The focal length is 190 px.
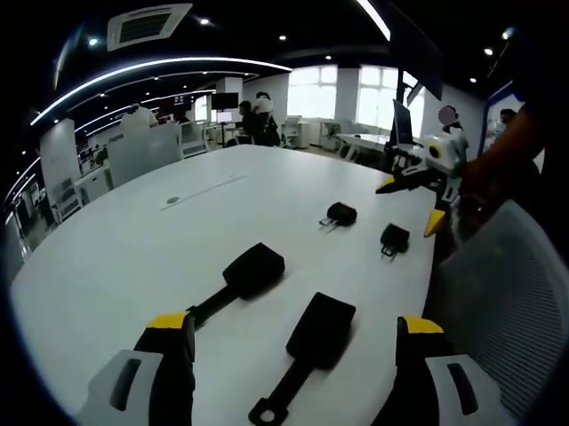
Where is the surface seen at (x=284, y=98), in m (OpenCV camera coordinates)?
(-0.251, -3.867, 4.715)

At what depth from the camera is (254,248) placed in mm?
255

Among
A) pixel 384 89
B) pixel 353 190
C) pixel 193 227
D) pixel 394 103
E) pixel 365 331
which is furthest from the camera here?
pixel 384 89

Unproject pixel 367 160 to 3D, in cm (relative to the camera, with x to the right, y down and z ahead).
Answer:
(95.7, -85.3, 218.7)

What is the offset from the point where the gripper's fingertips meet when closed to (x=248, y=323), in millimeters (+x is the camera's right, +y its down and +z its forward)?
(-55, 53, 76)

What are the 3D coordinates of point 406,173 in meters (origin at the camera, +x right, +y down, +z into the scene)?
(0.206, -0.096, 0.288)

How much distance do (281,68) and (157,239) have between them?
20.081 feet

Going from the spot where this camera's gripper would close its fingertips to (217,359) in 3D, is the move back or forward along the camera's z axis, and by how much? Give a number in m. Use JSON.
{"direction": "forward", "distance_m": 0.034}

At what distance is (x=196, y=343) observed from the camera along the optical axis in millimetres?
161

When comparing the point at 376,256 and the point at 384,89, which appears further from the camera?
the point at 384,89

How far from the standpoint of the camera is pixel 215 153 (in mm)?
930

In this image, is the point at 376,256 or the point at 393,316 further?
the point at 376,256

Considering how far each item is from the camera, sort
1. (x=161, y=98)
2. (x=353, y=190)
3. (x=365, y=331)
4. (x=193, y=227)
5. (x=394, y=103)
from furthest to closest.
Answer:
1. (x=161, y=98)
2. (x=394, y=103)
3. (x=353, y=190)
4. (x=193, y=227)
5. (x=365, y=331)

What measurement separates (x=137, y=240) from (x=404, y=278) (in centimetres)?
50.3

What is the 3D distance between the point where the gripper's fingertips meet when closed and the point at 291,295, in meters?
0.12

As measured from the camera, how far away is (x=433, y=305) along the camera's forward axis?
0.21 m

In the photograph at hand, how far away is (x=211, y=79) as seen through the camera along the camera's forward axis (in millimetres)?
4482

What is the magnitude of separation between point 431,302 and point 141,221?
2.034 ft

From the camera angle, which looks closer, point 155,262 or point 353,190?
point 155,262

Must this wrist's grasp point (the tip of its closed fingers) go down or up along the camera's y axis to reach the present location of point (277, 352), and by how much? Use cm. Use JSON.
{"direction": "down", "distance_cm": 7.3}

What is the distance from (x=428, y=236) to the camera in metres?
0.23

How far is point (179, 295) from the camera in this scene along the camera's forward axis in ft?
0.69

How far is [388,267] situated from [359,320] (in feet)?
0.37

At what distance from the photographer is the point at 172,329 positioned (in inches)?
2.68

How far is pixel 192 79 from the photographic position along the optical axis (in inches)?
160.75

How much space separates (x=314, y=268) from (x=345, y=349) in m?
0.13

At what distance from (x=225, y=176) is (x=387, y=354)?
63.2cm
